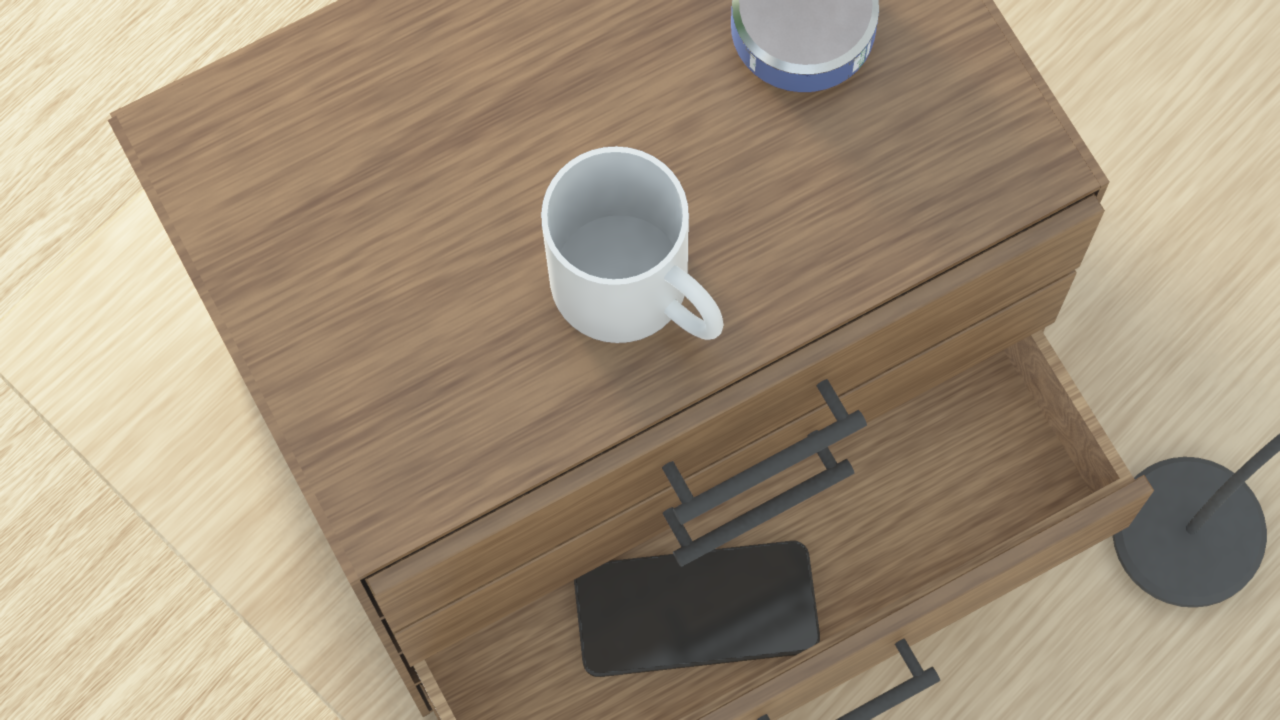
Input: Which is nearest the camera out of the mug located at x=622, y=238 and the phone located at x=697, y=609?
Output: mug
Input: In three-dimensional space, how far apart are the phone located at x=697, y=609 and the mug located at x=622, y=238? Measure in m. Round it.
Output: 0.4
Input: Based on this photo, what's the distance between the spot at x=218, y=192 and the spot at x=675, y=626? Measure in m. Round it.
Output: 0.5
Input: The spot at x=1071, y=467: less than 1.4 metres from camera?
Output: no
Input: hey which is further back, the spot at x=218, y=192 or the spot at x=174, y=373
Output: spot at x=174, y=373
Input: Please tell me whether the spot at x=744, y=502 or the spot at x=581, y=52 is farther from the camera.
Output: spot at x=744, y=502
